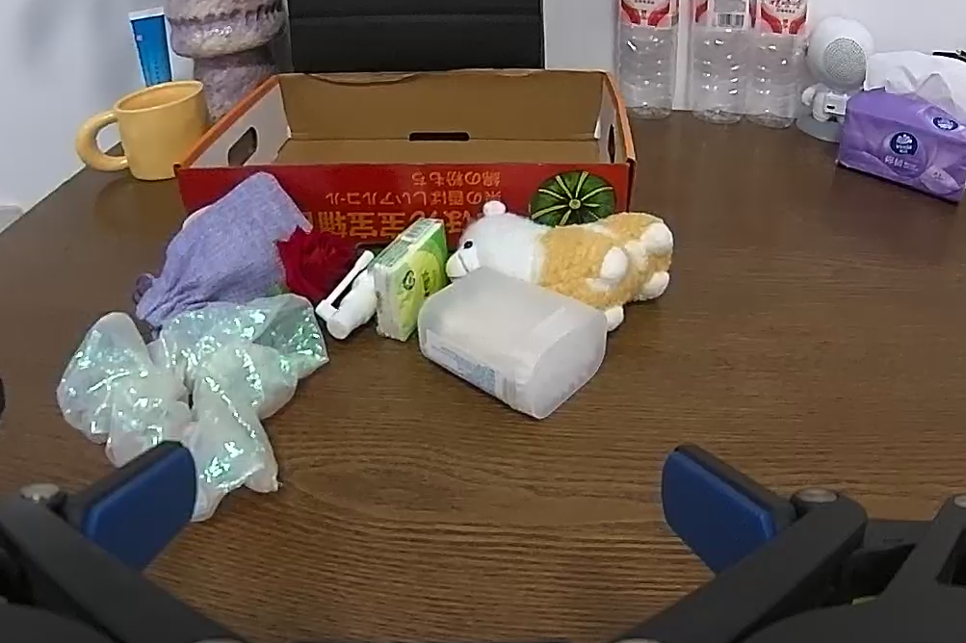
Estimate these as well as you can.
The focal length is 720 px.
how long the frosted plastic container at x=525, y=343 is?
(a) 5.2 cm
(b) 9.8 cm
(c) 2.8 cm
b
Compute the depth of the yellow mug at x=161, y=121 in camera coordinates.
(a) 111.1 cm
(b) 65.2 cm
b
